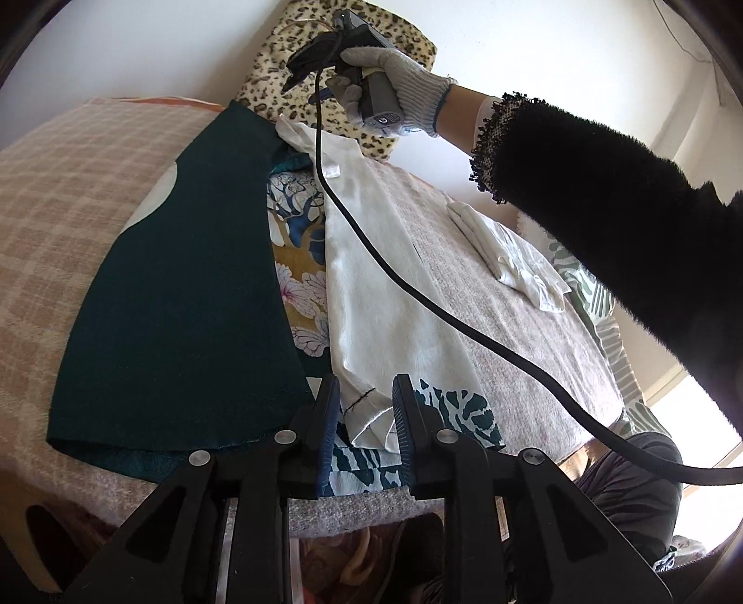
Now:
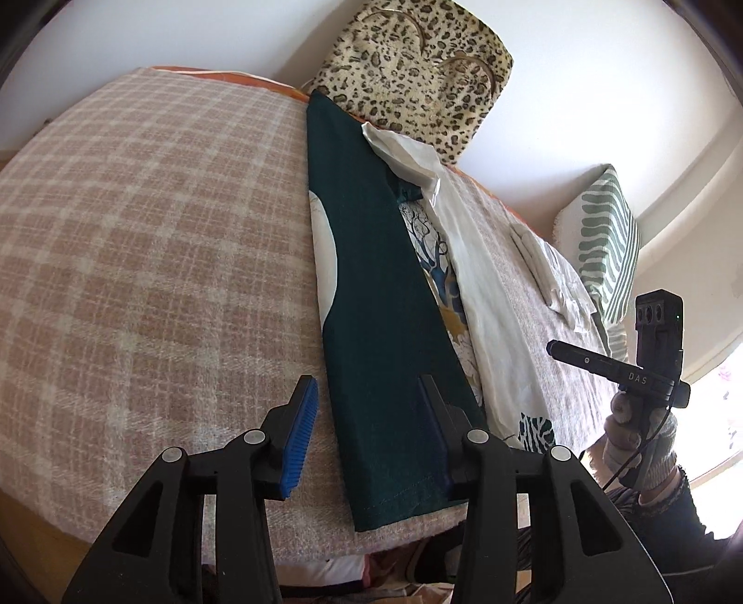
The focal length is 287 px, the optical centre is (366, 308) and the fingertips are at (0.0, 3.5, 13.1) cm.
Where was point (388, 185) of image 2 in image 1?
[269, 157]
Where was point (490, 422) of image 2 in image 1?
[338, 374]
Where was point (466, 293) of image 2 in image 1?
[333, 237]
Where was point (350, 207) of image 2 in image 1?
[207, 169]
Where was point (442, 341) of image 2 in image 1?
[262, 272]
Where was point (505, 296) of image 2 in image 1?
[412, 253]
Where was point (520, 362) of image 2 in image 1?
[424, 319]
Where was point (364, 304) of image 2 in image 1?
[168, 231]
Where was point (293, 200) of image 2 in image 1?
[157, 170]
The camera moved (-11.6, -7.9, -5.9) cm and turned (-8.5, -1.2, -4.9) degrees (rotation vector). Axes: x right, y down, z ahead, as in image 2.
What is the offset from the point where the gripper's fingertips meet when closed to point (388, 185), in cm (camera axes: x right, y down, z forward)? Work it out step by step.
Match in image 1: (269, 157)
Lens distortion: too large to triangulate
Estimated depth: about 31.6 cm
Right of the camera: about 2.6 cm
Down from the camera: about -14.5 cm
From the fingertips = (right, down, depth) - fingertips = (2.6, -14.5, 31.6) - (0.0, 3.5, 13.1) = (2.6, -18.0, 18.5) cm
Between the fingers? no
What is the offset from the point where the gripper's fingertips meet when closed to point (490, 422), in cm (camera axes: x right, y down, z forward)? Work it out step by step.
Match in image 1: (338, 374)
Lens distortion: too large to triangulate
Estimated depth: about 21.2 cm
Right of the camera: about 10.5 cm
Down from the camera: about 9.7 cm
From the fingertips = (right, down, depth) - fingertips = (10.5, 9.7, 21.2) - (0.0, 3.5, 13.1) = (10.5, 6.2, 8.1) cm
Between the fingers? no
